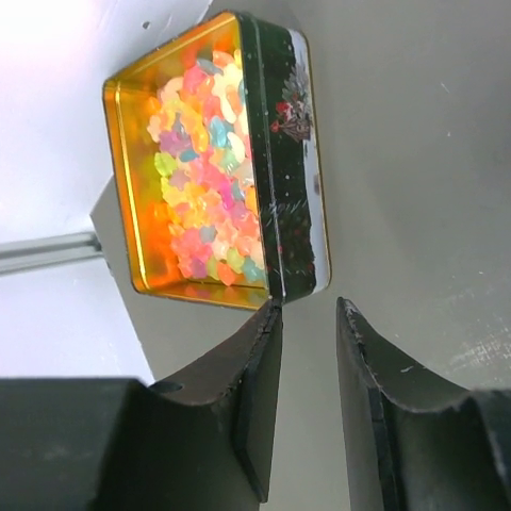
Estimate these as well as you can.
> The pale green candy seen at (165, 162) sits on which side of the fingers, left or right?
Left.
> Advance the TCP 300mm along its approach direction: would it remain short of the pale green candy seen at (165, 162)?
No.
